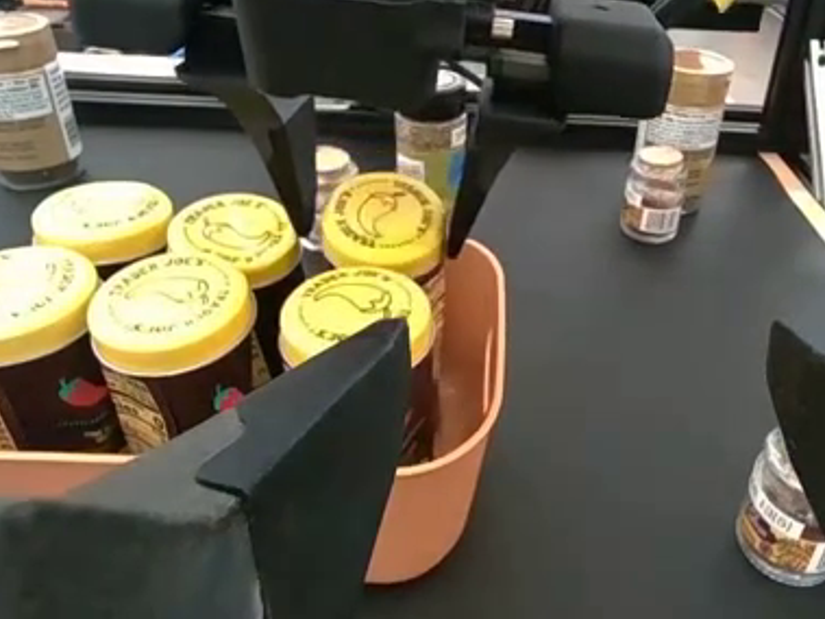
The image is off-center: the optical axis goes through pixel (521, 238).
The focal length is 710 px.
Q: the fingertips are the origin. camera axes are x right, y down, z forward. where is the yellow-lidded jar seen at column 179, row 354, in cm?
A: (-11.3, 1.6, 10.3)
